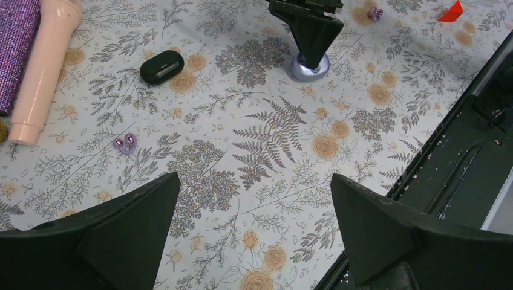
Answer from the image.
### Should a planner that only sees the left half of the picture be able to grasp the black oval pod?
yes

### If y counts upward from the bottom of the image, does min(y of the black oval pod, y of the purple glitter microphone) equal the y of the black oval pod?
yes

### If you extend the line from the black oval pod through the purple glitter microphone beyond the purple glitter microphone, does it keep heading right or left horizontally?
left

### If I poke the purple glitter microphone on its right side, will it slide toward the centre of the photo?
no

